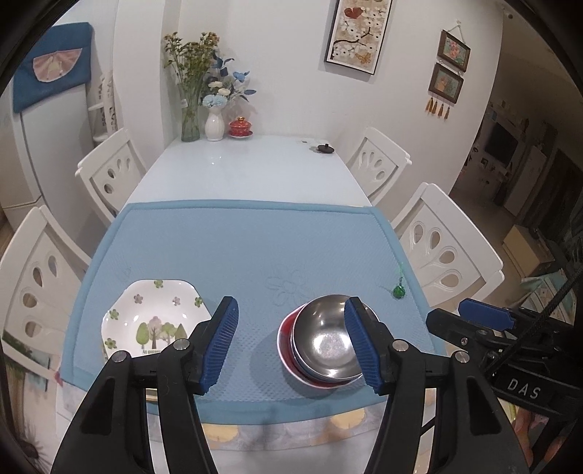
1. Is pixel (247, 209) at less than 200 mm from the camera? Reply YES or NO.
NO
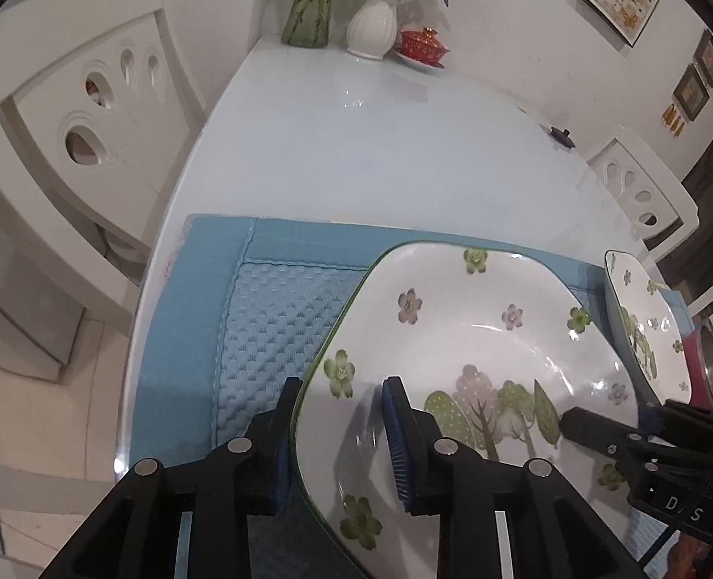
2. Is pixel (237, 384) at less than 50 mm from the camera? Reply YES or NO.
NO
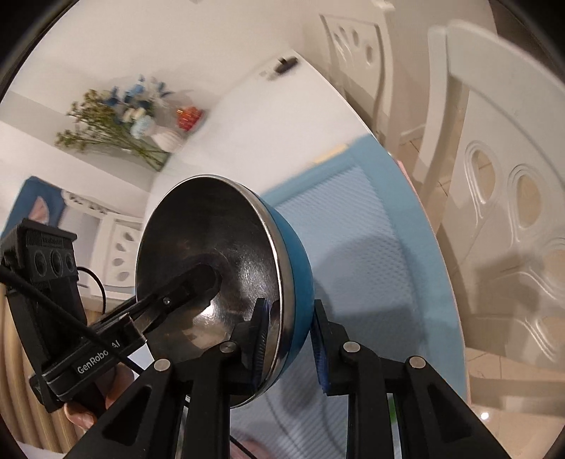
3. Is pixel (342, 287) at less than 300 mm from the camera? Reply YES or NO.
YES
